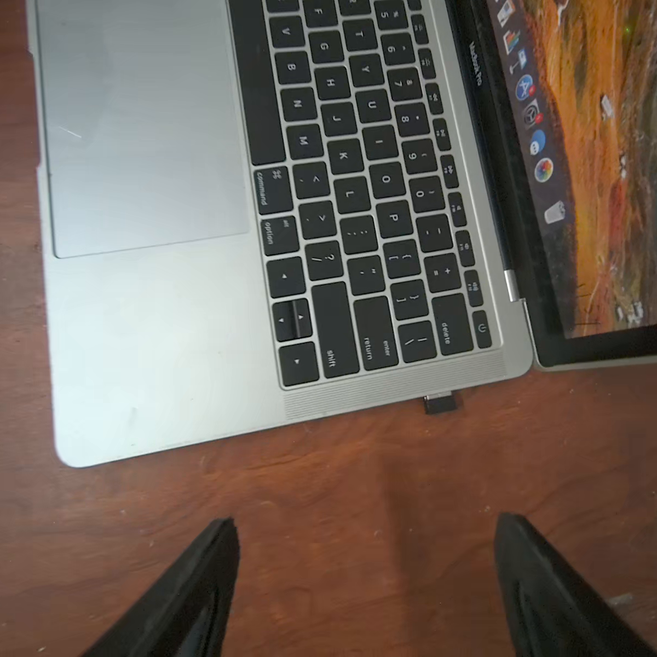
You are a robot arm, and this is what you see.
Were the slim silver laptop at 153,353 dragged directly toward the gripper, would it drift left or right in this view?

Right

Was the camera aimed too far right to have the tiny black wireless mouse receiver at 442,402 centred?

No

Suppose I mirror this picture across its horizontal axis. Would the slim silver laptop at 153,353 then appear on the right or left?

Left

